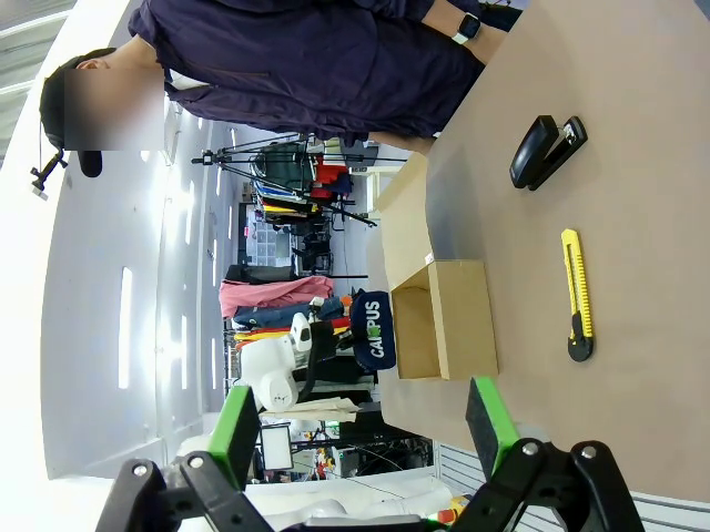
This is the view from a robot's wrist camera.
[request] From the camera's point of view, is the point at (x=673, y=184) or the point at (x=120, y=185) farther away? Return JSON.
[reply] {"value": "point at (x=120, y=185)"}
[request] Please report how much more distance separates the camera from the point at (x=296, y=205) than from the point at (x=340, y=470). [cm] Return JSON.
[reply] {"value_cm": 206}
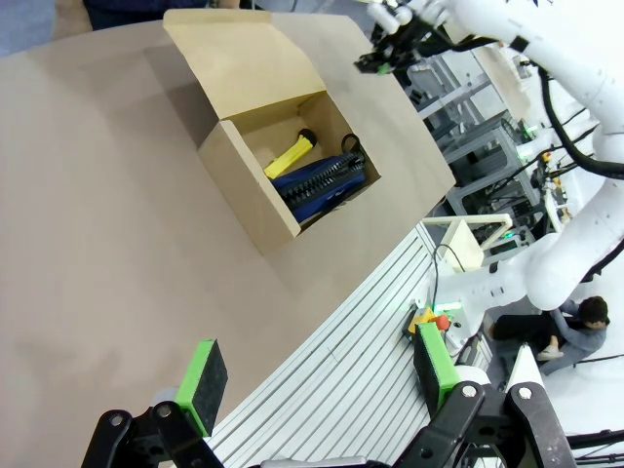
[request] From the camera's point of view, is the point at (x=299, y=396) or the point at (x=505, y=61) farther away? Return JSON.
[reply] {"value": "point at (x=505, y=61)"}
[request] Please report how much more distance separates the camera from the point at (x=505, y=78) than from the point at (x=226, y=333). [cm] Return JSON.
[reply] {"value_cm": 171}
